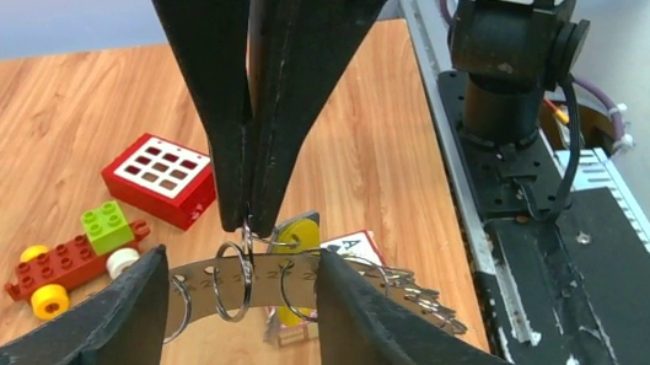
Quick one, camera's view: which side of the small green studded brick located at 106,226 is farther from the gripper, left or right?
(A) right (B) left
B
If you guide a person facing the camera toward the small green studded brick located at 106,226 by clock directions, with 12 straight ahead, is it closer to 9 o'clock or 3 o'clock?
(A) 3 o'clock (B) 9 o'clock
A
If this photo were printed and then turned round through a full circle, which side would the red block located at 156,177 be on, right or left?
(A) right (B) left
B
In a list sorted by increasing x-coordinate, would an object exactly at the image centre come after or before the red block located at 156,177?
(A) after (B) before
A
